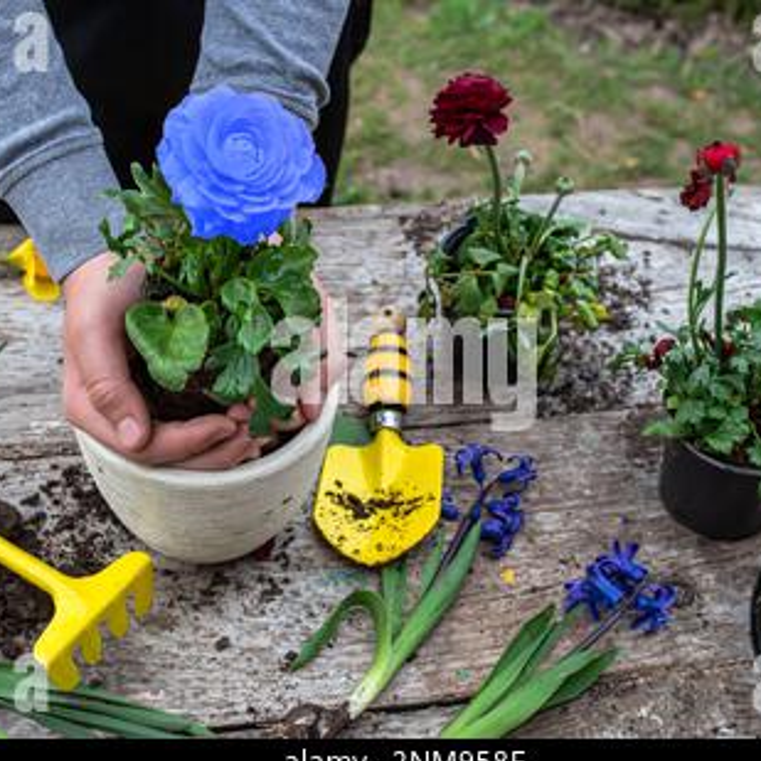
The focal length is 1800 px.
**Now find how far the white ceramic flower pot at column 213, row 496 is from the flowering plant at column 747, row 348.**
Roughly 1.3 ft.

